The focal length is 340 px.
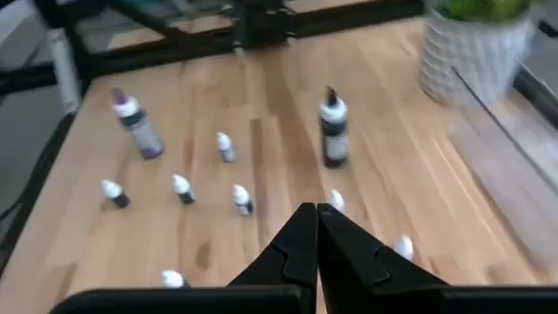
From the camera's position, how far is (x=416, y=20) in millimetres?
666

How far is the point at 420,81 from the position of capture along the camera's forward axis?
518mm

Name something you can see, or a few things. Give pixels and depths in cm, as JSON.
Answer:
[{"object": "bottles", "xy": [333, 126], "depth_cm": 39.2}]

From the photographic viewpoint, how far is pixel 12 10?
0.82 m

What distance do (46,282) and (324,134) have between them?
0.37m

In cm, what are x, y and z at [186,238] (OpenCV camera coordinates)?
(-11.0, 9.8, 40.2)

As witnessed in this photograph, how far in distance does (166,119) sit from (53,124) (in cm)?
22.9

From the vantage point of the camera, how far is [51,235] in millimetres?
433

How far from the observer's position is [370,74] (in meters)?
0.57

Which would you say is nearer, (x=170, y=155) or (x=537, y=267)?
(x=537, y=267)

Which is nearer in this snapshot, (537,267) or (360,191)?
(537,267)

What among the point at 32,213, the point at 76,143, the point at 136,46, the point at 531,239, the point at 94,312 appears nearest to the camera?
the point at 94,312

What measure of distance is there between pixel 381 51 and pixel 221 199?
400mm

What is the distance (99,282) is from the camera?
0.38 meters

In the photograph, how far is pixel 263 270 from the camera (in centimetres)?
6.4

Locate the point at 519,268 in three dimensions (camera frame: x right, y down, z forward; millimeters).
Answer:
(237, 110, 324)

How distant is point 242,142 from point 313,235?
426 millimetres

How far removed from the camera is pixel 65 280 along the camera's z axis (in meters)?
0.39
